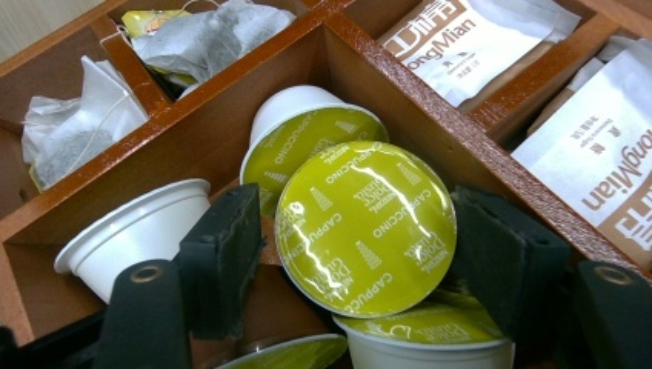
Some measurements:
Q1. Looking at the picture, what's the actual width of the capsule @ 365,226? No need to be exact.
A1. approximately 4 centimetres

